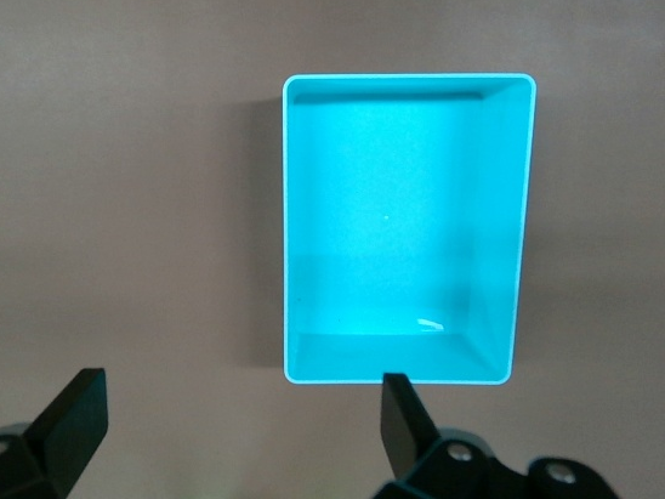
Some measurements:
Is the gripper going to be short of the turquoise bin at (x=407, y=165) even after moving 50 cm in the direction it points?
No
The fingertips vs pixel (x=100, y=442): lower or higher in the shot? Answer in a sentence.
In the shot, the fingertips appear higher than pixel (x=100, y=442).
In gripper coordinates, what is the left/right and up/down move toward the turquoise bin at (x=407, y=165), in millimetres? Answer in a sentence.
The sideways and vertical offset from the gripper's axis to the turquoise bin at (x=407, y=165) is 163 mm to the right and 66 mm up.
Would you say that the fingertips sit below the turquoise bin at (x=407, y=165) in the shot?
Yes.
